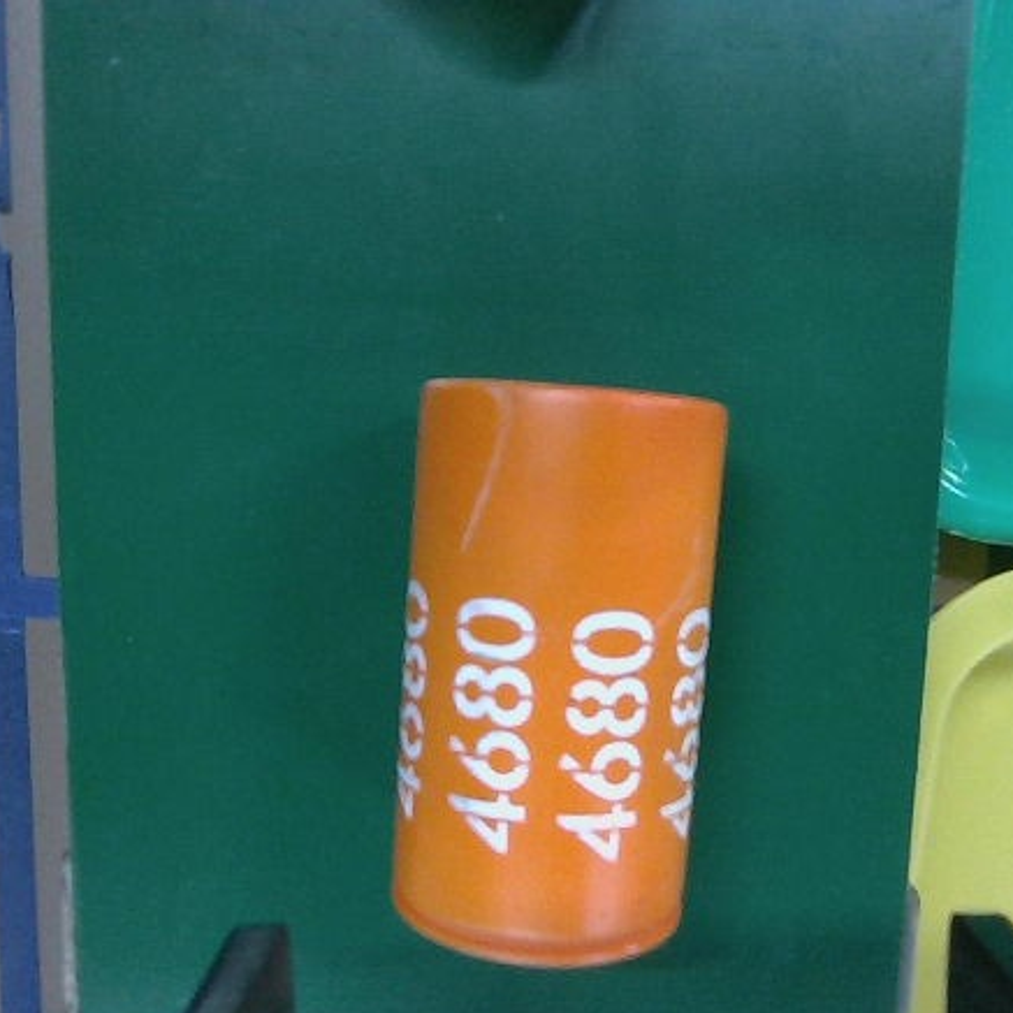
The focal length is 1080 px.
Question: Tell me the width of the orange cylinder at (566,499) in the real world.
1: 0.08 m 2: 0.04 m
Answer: 2

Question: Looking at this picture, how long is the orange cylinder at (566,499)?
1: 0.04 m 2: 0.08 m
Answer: 2

